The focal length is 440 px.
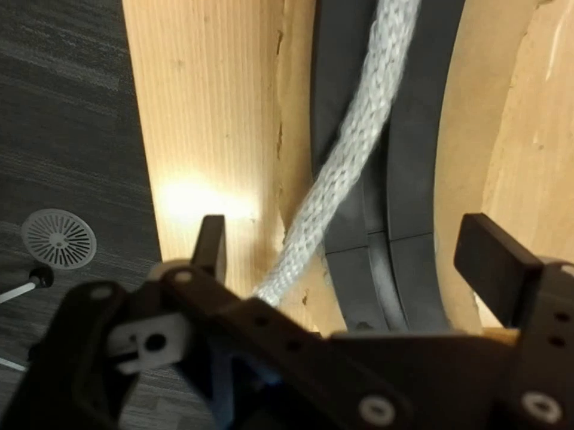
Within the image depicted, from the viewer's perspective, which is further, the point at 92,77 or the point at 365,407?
the point at 92,77

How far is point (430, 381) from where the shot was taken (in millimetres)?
83

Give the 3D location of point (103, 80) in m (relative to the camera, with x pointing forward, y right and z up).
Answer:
(1.164, -0.492, 0.363)

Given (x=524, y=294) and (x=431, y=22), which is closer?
(x=524, y=294)

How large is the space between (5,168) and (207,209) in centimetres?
121.6

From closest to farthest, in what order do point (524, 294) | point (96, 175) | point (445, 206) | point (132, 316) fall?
point (132, 316) → point (524, 294) → point (445, 206) → point (96, 175)

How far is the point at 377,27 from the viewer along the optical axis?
0.194 m

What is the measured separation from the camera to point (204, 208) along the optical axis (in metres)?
0.329

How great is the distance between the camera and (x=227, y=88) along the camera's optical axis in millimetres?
286

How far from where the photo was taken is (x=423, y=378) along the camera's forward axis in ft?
0.276

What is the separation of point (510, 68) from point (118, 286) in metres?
0.223

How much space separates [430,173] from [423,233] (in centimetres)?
4.0

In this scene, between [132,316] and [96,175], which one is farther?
[96,175]

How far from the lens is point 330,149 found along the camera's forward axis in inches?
8.86

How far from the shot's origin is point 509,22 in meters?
0.222

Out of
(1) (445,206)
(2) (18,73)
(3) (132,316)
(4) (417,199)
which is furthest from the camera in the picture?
(2) (18,73)

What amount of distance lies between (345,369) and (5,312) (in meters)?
1.802

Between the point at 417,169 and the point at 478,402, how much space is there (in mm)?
172

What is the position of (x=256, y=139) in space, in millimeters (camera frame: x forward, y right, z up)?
(304, -21, 53)

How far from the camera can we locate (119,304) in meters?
0.101

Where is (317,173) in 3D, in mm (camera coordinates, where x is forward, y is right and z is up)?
(236, 16, 22)

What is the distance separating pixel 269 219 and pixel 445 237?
126 mm

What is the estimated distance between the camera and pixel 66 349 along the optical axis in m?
0.086
